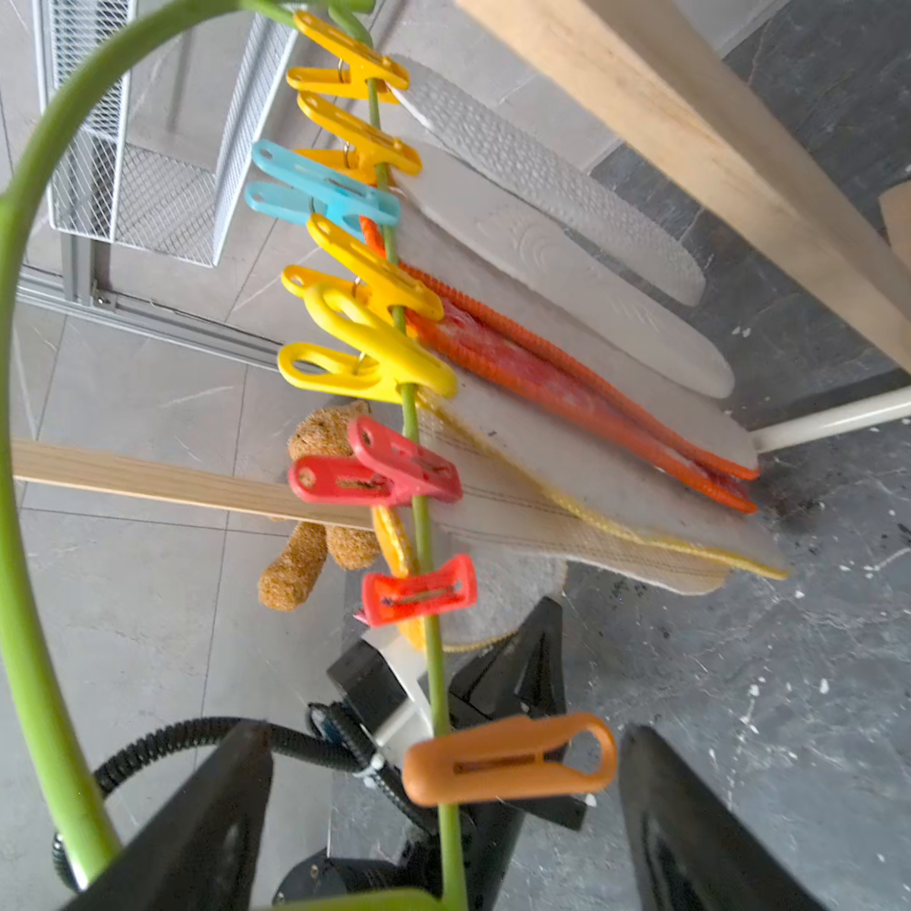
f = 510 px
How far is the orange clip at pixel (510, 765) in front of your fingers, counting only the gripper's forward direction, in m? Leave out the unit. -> 0.026
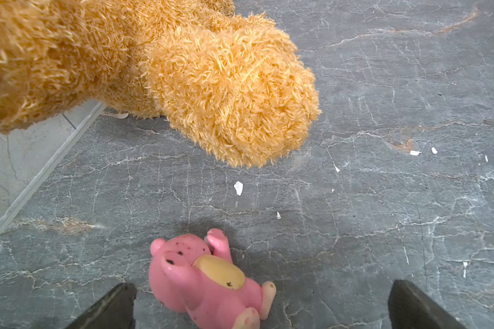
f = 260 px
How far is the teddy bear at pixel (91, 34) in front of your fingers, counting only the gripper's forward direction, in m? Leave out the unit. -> 0.077
